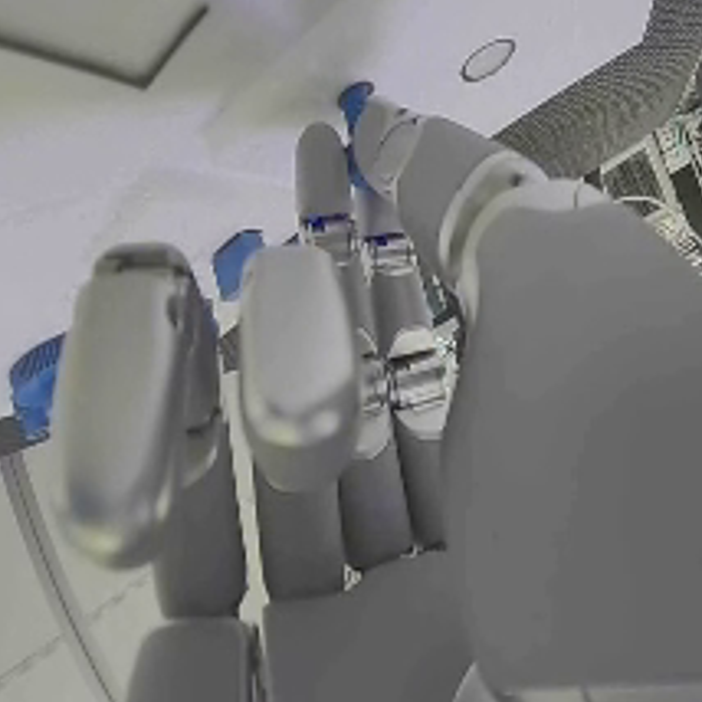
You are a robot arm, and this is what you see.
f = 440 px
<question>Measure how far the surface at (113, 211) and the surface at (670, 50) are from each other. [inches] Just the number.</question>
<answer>13.0</answer>
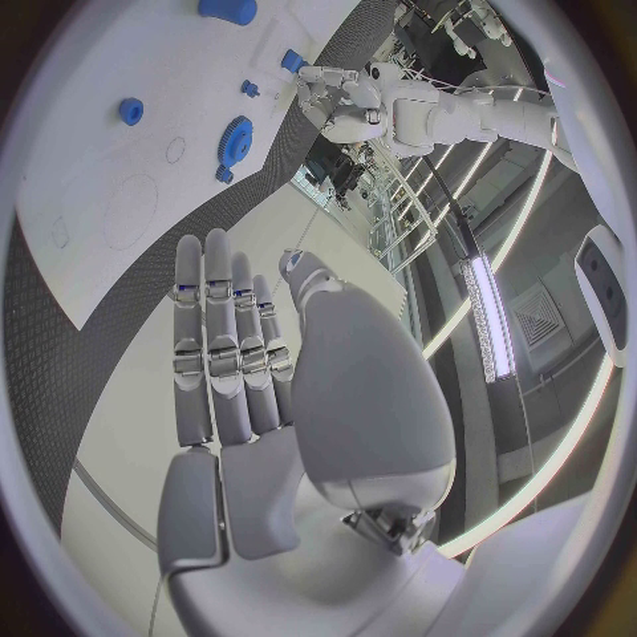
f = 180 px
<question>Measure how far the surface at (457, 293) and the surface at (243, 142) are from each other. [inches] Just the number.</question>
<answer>97.6</answer>
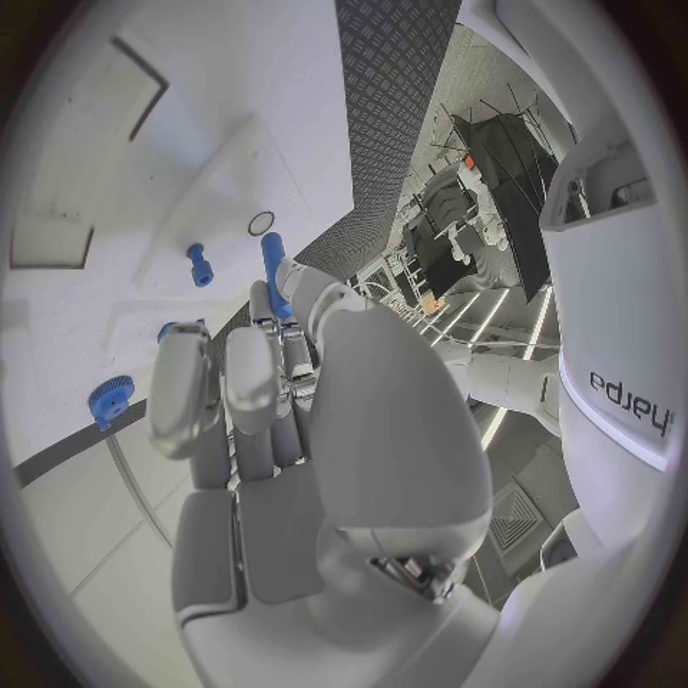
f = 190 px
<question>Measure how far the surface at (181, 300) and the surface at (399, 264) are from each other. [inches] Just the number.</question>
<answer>121.2</answer>
